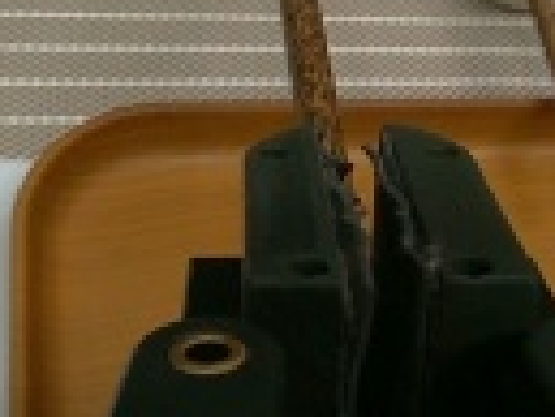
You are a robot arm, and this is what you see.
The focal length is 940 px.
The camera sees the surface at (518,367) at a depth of 3.0 inches.
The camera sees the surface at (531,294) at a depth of 3.1 inches.
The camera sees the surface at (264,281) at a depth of 3.1 inches.
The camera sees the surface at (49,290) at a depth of 7.3 inches.
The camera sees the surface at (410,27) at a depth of 10.4 inches.
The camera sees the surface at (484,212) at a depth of 3.5 inches.
